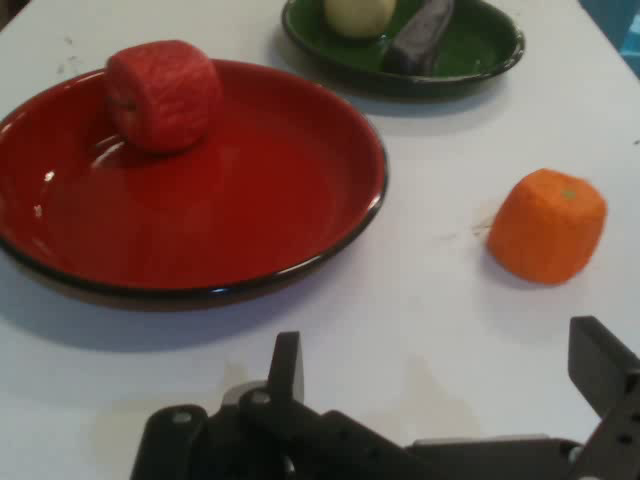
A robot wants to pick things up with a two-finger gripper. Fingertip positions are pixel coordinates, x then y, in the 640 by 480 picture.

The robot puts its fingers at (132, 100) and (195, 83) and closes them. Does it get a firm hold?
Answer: No

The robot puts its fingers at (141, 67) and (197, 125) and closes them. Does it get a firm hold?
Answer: Yes

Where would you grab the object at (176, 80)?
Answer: [[100, 107], [228, 84]]

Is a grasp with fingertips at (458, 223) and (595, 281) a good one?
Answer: No

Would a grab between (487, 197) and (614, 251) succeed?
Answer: Yes

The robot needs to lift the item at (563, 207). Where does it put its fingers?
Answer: [[481, 204], [614, 258]]

